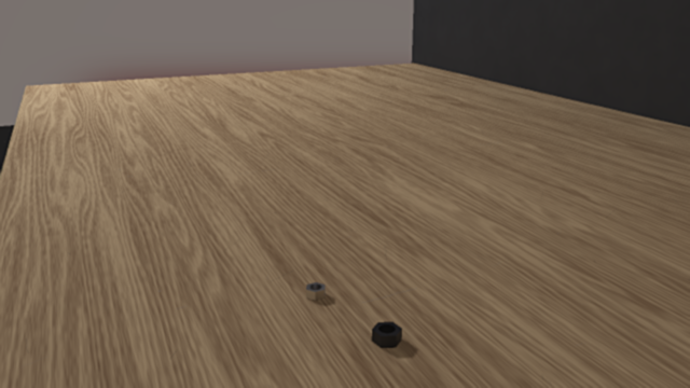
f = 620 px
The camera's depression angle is 19°.
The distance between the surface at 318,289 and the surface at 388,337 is 8.3 centimetres.
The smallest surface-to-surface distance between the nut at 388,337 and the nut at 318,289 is 5.7 centimetres.
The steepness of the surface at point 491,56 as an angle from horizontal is 90°.
